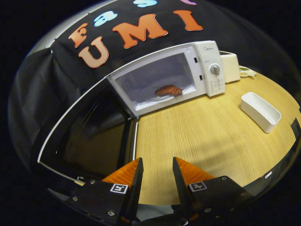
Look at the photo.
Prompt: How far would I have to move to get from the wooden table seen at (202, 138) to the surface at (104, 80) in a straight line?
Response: 37.6 centimeters or so.

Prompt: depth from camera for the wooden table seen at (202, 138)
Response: Estimated at 25.0 centimeters.

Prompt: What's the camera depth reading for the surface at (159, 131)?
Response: Estimated at 34.3 centimeters.

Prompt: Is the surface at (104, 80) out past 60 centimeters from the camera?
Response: No

